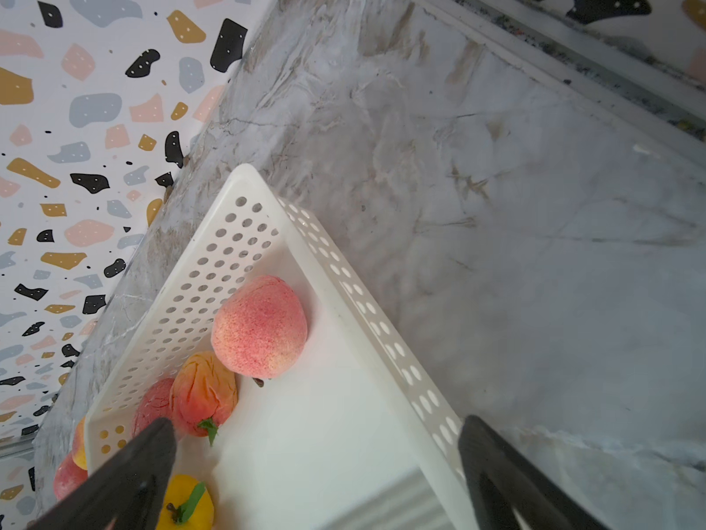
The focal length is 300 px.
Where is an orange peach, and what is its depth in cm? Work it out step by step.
Location: (260, 332)
Opposite edges: (229, 298), (294, 362)
Span in the image = sqrt((294 - 229)^2 + (362 - 298)^2) = 91 px
Physical span ≈ 6.4 cm
Depth = focal length * physical span / span in the image = 300 * 6.4 / 91 = 21.1 cm
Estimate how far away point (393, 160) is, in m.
0.222
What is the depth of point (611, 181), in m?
0.148
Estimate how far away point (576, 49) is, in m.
0.198
